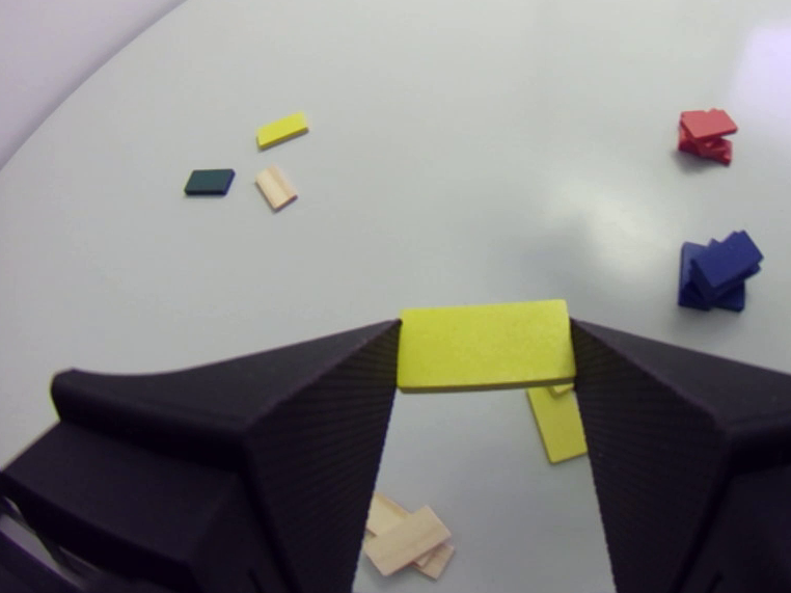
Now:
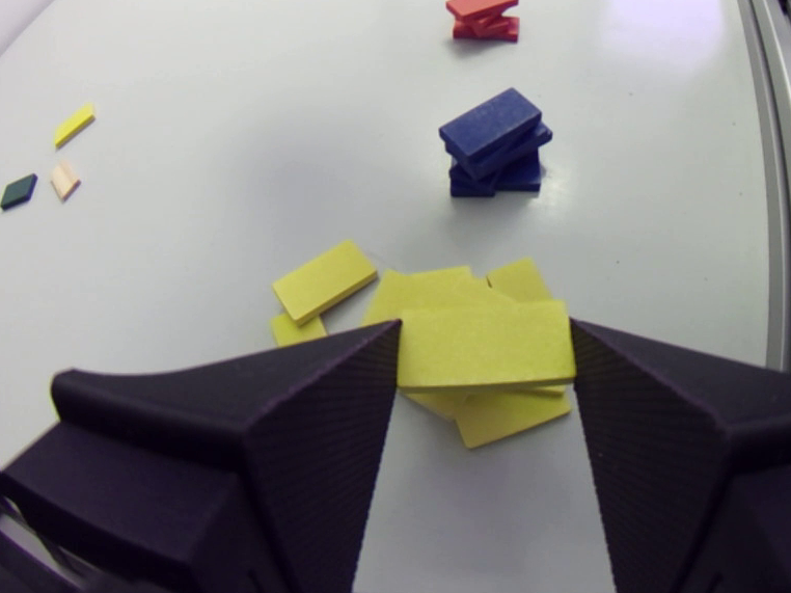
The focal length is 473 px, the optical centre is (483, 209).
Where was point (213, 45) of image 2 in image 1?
[441, 87]
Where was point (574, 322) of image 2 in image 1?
on the gripper
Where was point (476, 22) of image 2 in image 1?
[703, 144]
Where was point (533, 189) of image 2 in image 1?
[737, 310]
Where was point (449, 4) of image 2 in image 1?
[682, 120]
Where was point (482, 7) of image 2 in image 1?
[711, 132]
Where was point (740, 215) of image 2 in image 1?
out of view
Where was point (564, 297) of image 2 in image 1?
hidden
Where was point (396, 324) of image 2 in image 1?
on the gripper
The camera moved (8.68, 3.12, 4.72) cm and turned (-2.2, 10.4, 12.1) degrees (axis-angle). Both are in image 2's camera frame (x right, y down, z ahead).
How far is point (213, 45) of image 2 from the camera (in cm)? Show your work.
Match in image 1: (441, 87)
Lens distortion: too large to triangulate
Depth by eye ≈ 30.2 cm
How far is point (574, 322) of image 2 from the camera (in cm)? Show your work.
Match in image 1: it moves with the camera, so can't triangulate
Depth by eye ≈ 13.1 cm
